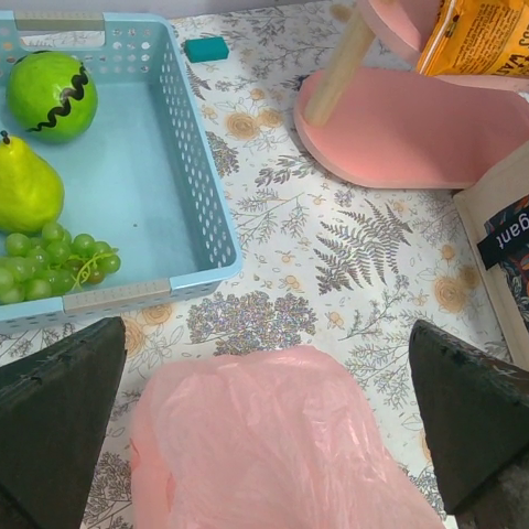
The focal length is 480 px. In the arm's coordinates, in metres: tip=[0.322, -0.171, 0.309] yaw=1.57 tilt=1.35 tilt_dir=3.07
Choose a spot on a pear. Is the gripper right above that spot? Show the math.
Pear: at (19, 201)
Where the gripper would land: (198, 406)
Gap right in the picture ~ -0.145 m
Gap up in the picture ~ 0.173 m
Picture right, in the arm's axes = (cos(yaw), sin(yaw)) = (cos(1.57), sin(1.57)) = (0.001, 1.000)
Picture up, in the arm's axes = (-sin(yaw), cos(yaw)) = (-1.000, 0.001)
Move = gap right * picture right + gap up * picture up = -0.145 * (0.001, 1.000) + 0.173 * (-1.000, 0.001) = (-0.173, -0.145) m
New position = tip + move = (0.322, -0.171) + (-0.173, -0.145) = (0.149, -0.316) m
Length of the move = sqrt((-0.173)**2 + (-0.145)**2) = 0.226 m
Lined up (within 0.02 m)? 0.226 >= 0.02, so no
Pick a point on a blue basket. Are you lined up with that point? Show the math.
Blue basket: at (136, 168)
Where the gripper would land: (198, 406)
Gap right in the picture ~ -0.061 m
Gap up in the picture ~ 0.268 m
Picture right, in the arm's axes = (cos(yaw), sin(yaw)) = (cos(1.57), sin(1.57)) = (0.001, 1.000)
Picture up, in the arm's axes = (-sin(yaw), cos(yaw)) = (-1.000, 0.001)
Move = gap right * picture right + gap up * picture up = -0.061 * (0.001, 1.000) + 0.268 * (-1.000, 0.001) = (-0.268, -0.061) m
New position = tip + move = (0.322, -0.171) + (-0.268, -0.061) = (0.054, -0.232) m
Length of the move = sqrt((-0.268)**2 + (-0.061)**2) = 0.275 m
Lined up (within 0.02 m)? 0.275 >= 0.02, so no
